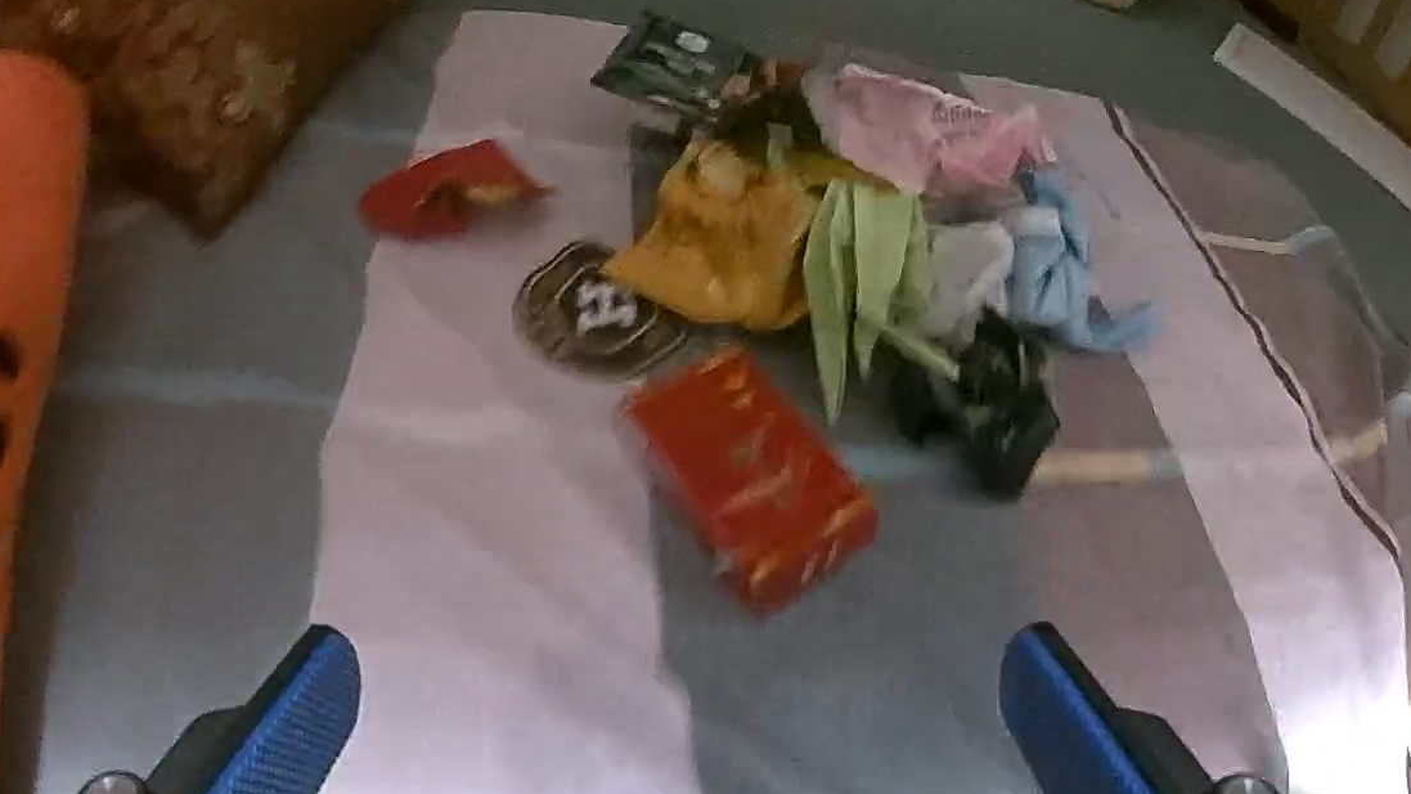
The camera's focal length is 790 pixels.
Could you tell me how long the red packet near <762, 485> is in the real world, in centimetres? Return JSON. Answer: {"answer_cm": 9.3}
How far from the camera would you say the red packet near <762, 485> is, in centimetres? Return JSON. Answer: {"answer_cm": 27.7}
